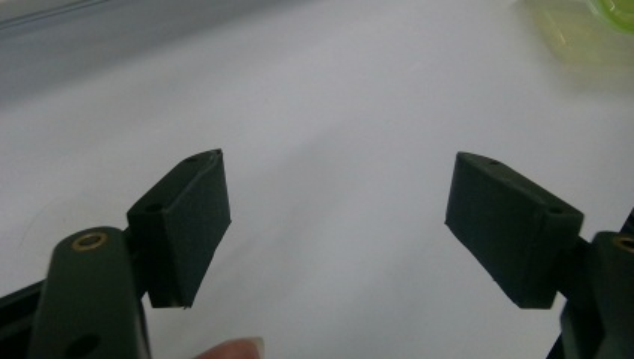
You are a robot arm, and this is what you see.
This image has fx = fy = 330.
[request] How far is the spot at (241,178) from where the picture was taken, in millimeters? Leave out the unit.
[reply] 167
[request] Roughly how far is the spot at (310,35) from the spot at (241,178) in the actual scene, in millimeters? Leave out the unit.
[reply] 116
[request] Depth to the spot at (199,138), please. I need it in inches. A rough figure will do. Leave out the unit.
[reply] 7
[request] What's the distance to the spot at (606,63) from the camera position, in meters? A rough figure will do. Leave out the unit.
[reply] 0.31
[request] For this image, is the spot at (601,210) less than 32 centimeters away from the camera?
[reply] Yes
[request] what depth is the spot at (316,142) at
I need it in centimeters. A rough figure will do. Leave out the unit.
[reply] 19
